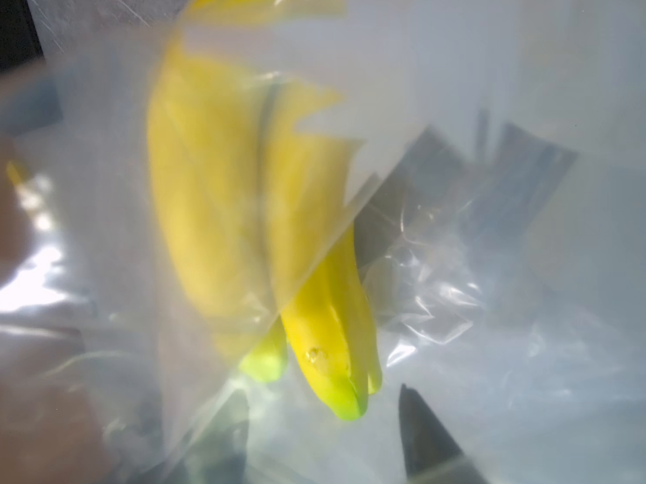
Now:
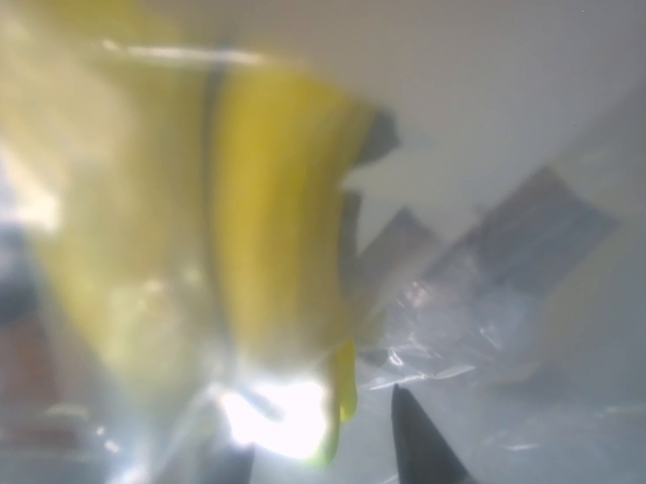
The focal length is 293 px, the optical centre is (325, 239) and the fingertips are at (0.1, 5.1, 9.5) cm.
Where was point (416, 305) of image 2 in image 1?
[418, 278]
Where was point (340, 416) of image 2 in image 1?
[368, 388]
